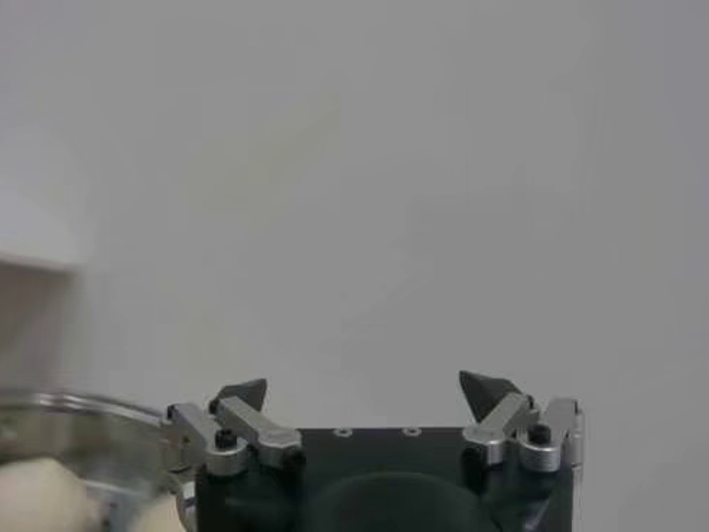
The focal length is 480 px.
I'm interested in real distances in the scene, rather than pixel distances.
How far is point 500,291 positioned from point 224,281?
0.387 metres

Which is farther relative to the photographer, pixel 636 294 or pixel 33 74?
pixel 33 74

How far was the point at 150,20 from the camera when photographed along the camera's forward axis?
86.4cm

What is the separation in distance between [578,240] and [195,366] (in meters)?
0.540

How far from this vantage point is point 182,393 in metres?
0.698

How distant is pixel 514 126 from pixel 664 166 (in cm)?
16.2

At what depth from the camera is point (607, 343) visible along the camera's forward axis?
506 mm

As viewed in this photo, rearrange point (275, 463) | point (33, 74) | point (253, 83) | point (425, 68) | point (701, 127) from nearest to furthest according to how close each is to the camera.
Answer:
point (275, 463)
point (701, 127)
point (425, 68)
point (253, 83)
point (33, 74)

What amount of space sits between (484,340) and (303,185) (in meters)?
0.314

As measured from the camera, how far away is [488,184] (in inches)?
21.95

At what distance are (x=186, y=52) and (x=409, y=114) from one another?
0.440 m

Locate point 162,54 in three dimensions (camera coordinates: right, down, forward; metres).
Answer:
(-0.341, -0.374, 0.837)

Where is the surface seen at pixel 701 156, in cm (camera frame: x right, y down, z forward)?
(35.8, -11.2, 49.6)

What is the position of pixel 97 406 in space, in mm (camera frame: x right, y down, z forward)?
(-223, 122, 403)

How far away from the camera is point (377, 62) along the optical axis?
652 mm

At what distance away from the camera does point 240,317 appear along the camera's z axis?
67.2cm

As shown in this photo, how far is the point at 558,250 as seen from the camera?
54.1 cm

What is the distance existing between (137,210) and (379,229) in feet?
1.499

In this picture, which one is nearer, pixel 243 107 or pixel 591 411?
pixel 591 411

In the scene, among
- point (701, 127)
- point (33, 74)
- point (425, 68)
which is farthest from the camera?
point (33, 74)

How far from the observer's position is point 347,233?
617 millimetres

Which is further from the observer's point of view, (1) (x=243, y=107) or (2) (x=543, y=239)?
(1) (x=243, y=107)

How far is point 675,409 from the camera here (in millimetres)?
479
